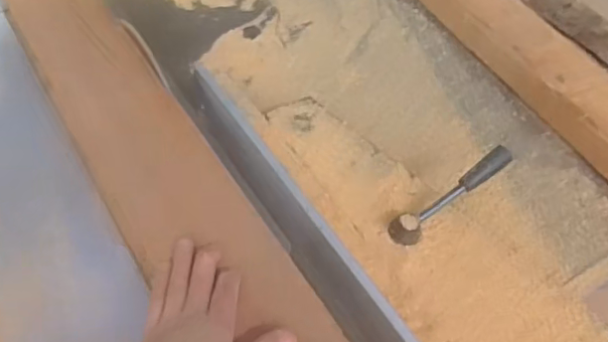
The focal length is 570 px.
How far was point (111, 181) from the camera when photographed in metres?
0.687

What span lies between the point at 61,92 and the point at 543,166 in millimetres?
657

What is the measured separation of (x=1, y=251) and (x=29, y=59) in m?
0.311

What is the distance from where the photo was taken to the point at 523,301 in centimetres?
58.7

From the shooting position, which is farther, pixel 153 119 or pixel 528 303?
pixel 153 119

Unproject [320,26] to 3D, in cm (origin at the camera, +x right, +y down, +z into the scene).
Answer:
(2.7, -23.7, 94.0)

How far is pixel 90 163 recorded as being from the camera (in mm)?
709

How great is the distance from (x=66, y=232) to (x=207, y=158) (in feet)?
0.597

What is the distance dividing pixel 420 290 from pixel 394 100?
34.7 centimetres

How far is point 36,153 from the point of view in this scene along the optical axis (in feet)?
2.394

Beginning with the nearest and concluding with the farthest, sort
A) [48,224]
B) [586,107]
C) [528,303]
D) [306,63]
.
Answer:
[528,303]
[48,224]
[586,107]
[306,63]

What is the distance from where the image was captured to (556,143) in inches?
31.94

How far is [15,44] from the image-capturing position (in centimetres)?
83.7

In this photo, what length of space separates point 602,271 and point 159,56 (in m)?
0.663

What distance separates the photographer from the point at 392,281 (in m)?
0.588

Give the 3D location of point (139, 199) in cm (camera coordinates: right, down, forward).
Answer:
(-19.0, 3.3, 66.5)

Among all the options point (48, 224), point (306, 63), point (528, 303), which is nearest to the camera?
point (528, 303)

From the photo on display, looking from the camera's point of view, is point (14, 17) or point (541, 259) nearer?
point (541, 259)

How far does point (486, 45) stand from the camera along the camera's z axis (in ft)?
2.984

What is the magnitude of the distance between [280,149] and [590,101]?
1.440 ft

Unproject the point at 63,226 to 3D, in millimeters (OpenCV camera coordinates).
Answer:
(-279, 64, 664)

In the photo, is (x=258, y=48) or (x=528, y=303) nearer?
(x=528, y=303)

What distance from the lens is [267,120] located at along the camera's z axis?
0.723m
